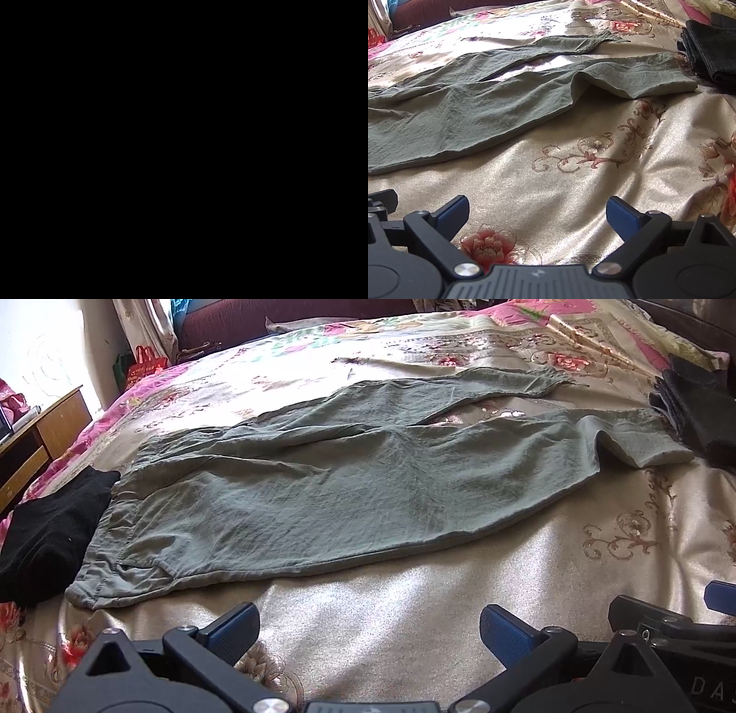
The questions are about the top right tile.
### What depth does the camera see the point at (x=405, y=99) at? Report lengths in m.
I'd say 0.381 m.

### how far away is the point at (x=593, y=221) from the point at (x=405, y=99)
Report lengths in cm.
Best guess: 39.1 cm.

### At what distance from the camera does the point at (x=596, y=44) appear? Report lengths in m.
Somewhere near 0.475 m.

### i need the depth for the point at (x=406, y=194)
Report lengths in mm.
Maybe 220 mm.

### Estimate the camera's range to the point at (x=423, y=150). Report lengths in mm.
I'd say 274 mm.

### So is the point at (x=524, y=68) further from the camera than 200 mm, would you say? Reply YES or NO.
YES.

